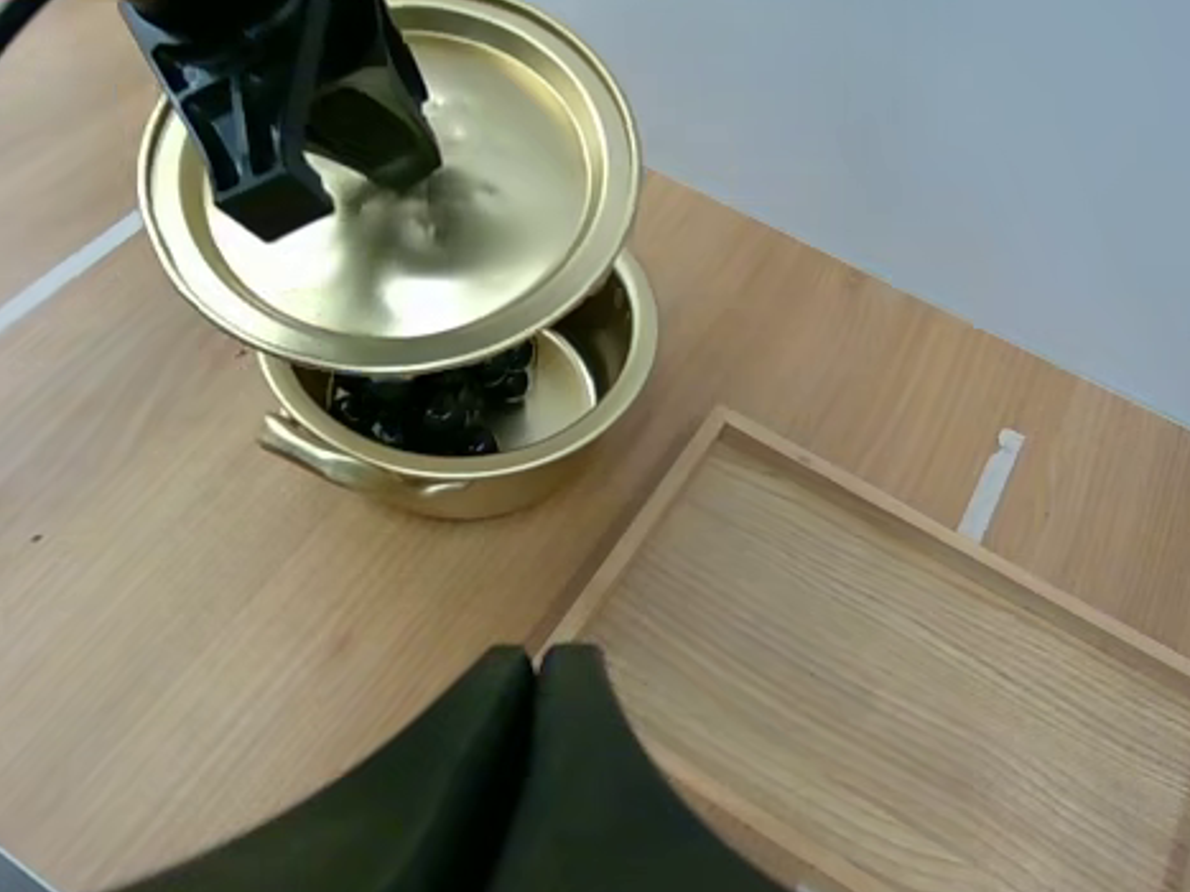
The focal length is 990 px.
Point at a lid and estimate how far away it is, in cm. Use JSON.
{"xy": [419, 281], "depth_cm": 33.5}
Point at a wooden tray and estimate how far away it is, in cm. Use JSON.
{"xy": [972, 765], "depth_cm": 39.1}
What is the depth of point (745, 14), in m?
0.48
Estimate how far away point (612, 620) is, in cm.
40.9
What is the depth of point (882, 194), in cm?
51.4
